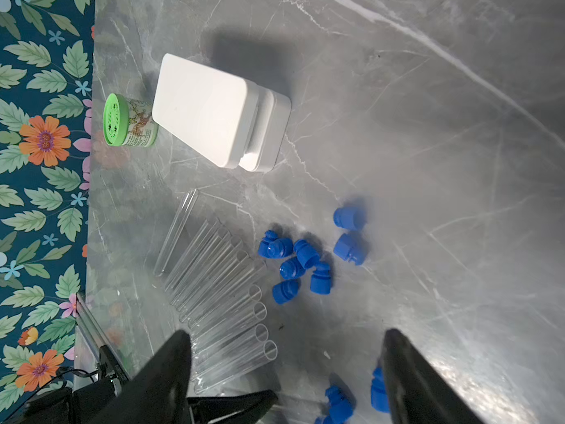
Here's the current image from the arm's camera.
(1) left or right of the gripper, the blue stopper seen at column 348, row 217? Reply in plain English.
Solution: From what I can see, right.
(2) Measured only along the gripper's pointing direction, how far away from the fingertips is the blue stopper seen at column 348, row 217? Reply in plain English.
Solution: I'd say 0.096 m.
